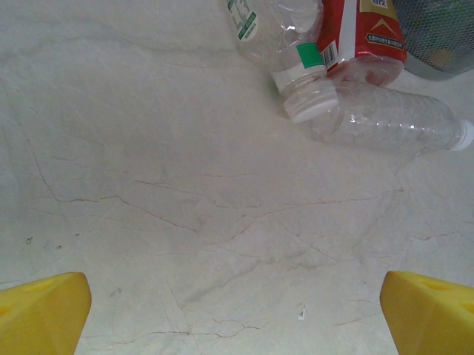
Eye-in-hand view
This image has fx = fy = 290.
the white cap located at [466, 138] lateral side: right
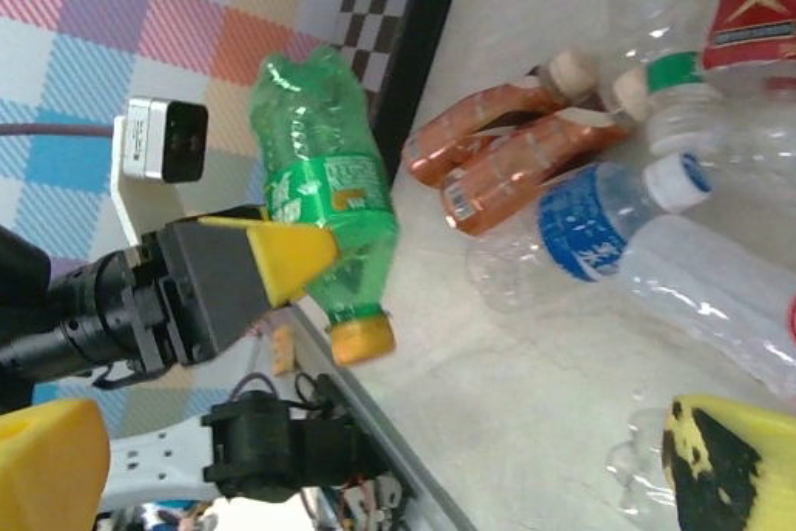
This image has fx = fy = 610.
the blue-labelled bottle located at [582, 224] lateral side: right
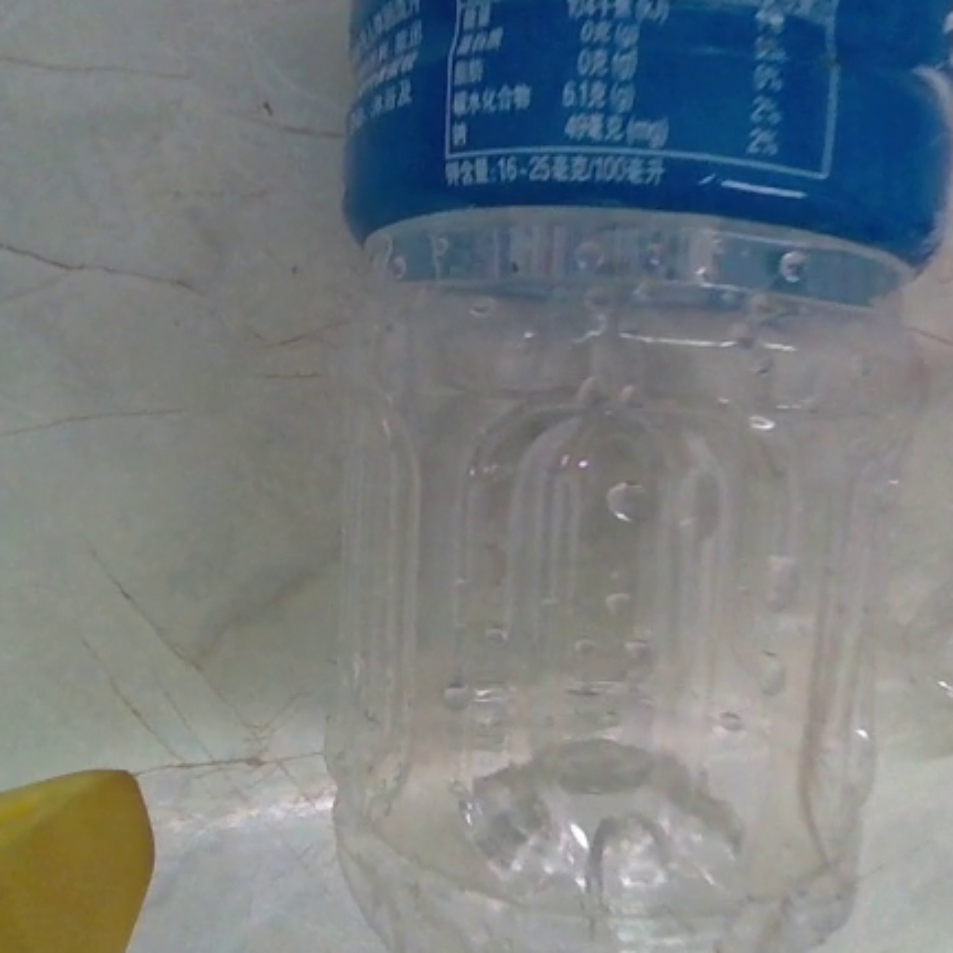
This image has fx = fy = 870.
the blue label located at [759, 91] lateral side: right
